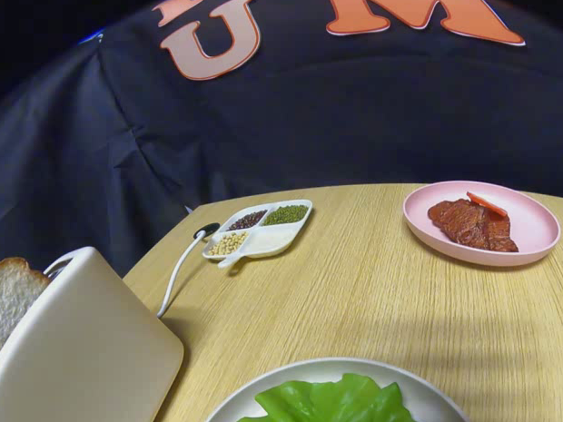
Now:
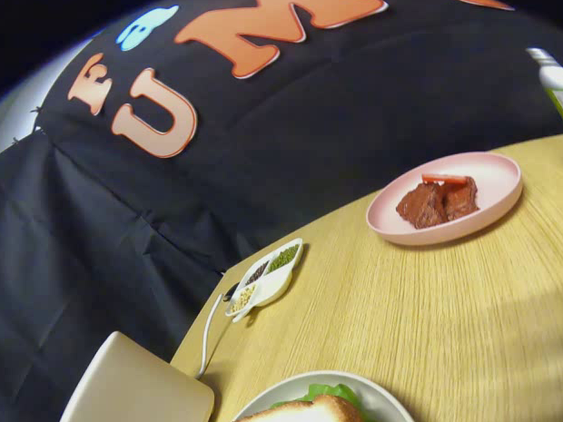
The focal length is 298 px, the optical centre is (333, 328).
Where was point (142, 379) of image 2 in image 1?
[113, 313]
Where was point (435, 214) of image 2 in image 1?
[482, 237]
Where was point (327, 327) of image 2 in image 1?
[344, 307]
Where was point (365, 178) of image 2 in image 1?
[387, 165]
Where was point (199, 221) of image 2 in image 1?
[186, 149]
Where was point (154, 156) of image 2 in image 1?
[182, 76]
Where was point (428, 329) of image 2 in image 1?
[459, 341]
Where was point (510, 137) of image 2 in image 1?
[542, 186]
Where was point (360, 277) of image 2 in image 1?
[382, 265]
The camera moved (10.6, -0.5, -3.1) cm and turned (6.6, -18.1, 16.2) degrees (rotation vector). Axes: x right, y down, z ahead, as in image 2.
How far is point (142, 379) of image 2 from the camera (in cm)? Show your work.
In image 1: (113, 313)
Lens distortion: too large to triangulate
Depth by eye ≈ 26.6 cm
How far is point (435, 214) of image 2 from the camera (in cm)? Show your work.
In image 1: (482, 237)
Lens distortion: too large to triangulate
Depth by eye ≈ 26.6 cm
